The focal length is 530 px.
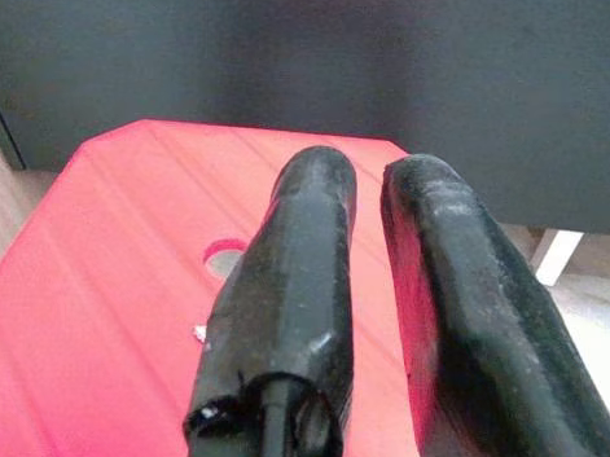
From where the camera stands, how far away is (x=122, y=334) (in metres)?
0.27

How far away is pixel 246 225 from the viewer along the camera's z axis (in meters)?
0.32

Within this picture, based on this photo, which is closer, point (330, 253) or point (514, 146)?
point (330, 253)

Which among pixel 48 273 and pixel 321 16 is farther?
pixel 321 16

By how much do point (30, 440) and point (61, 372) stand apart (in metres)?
0.03

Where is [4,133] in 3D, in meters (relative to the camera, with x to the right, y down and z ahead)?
(-0.344, -0.109, 0.621)

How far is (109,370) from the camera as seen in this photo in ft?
0.84

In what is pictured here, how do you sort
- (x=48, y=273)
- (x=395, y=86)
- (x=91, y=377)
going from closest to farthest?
(x=91, y=377)
(x=48, y=273)
(x=395, y=86)

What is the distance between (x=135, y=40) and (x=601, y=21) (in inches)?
17.02

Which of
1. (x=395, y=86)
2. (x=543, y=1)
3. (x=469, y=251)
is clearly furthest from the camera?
(x=395, y=86)

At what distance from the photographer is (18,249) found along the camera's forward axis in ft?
1.01

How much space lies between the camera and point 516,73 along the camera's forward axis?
0.48 metres

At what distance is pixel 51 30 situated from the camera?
0.52m

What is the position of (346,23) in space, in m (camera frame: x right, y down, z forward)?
(0.038, -0.188, 0.470)

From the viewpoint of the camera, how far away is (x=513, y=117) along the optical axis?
0.52 meters

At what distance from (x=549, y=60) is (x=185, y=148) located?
34.1 centimetres

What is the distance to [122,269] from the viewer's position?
29.5 cm

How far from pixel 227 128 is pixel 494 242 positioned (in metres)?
0.34

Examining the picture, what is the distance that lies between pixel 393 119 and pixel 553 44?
0.17 metres

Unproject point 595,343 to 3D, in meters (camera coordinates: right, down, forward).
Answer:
(0.441, 0.175, 0.779)

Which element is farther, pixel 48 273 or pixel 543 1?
pixel 543 1

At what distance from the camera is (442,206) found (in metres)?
0.07

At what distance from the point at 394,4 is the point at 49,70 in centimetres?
35.8
